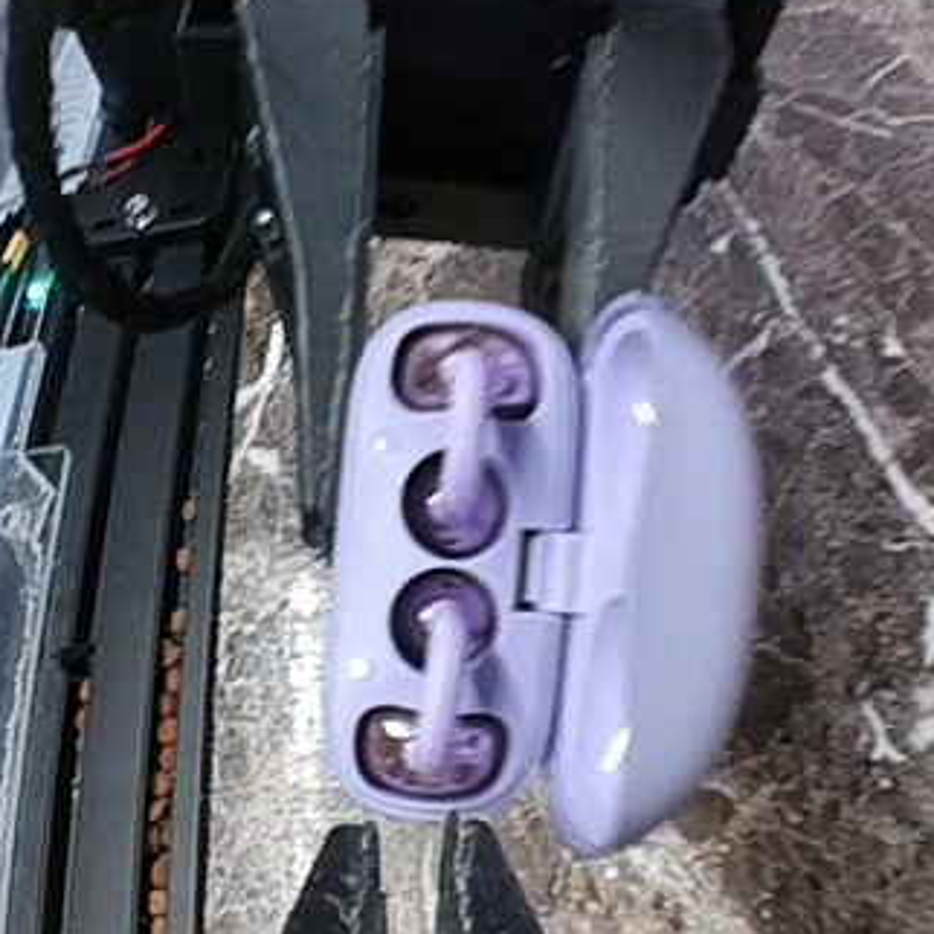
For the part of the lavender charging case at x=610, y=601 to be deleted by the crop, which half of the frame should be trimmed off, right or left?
right

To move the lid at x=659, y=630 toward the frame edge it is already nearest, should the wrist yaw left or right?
left

